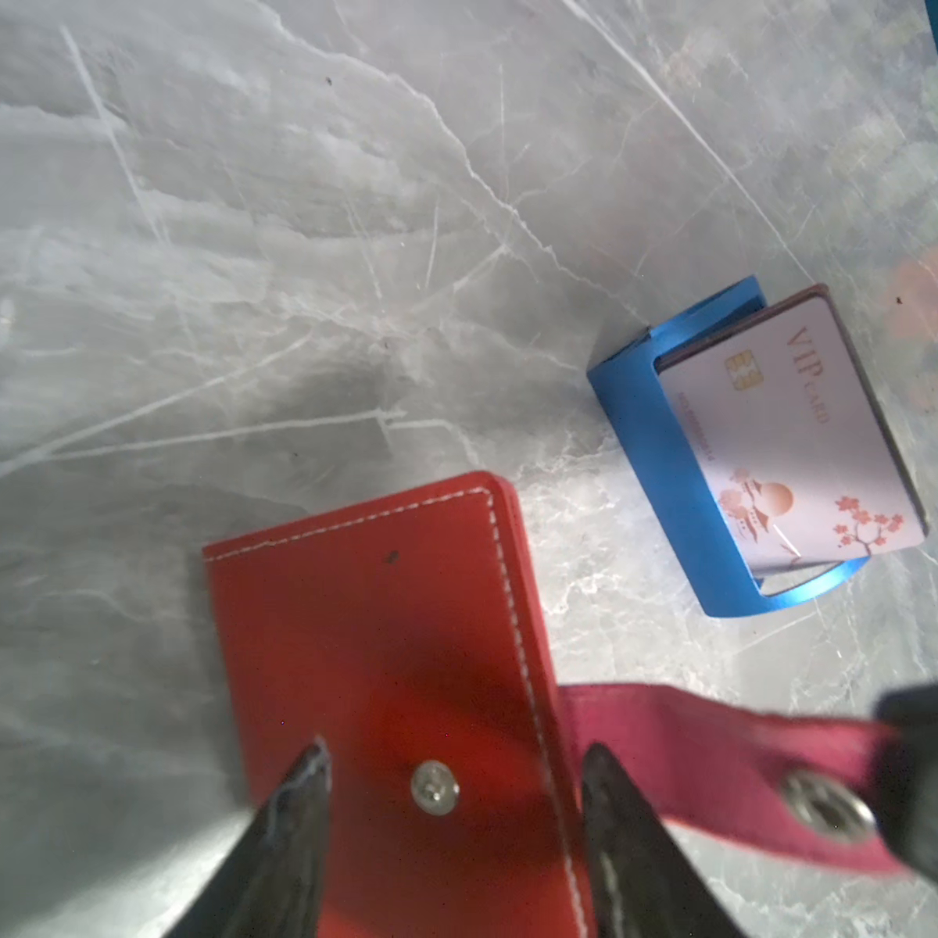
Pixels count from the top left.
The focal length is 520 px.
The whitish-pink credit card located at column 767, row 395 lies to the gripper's right.
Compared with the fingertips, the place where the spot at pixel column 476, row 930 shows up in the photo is lower.
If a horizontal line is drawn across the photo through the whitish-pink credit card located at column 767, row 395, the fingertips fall below it.
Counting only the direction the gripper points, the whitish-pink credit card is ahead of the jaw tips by 0.106 m.
